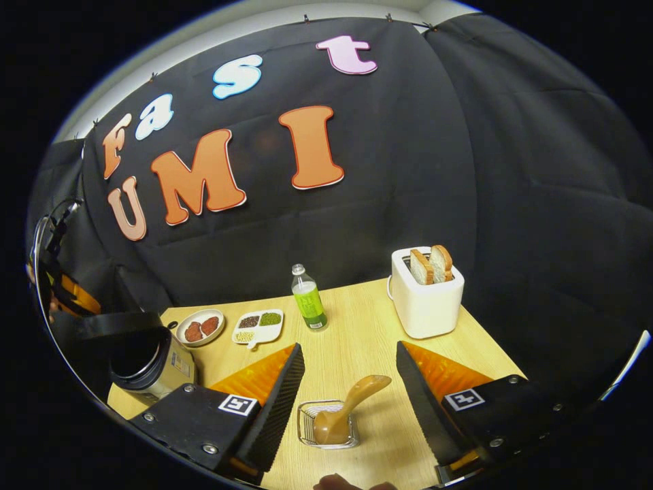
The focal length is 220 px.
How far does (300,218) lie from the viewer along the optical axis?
0.690m

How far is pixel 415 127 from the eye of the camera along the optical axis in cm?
58.5

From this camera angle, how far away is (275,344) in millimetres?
508

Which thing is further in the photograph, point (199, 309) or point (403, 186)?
point (199, 309)

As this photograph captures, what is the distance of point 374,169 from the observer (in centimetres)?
63.6

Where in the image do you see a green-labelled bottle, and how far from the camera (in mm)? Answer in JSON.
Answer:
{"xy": [308, 299], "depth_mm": 496}

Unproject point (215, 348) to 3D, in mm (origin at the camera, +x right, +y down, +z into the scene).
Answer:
(-333, 337, 516)

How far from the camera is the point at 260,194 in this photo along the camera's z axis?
65.5 cm

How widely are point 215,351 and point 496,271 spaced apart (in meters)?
0.991

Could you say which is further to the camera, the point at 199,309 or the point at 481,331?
the point at 199,309

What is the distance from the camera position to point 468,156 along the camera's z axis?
0.615 metres

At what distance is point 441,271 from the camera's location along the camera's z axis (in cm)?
38.7

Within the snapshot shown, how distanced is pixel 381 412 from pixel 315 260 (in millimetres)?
569

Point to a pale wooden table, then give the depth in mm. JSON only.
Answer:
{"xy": [371, 320], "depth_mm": 524}

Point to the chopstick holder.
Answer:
(327, 423)

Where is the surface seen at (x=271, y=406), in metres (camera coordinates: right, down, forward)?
(-0.026, 0.080, 0.068)

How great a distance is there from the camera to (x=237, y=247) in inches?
28.35

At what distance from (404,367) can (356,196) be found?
615mm

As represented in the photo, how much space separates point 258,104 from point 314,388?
88.1 cm

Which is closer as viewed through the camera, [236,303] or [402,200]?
[402,200]
